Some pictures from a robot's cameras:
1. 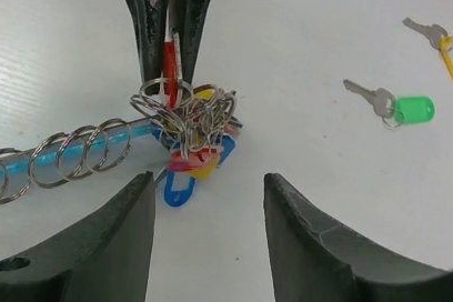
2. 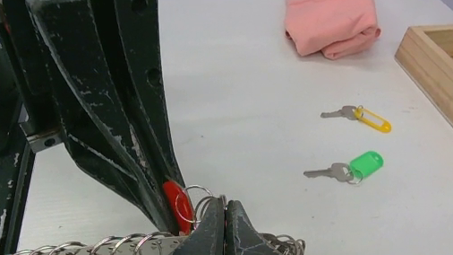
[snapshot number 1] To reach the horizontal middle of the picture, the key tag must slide left.
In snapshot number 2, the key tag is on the right.
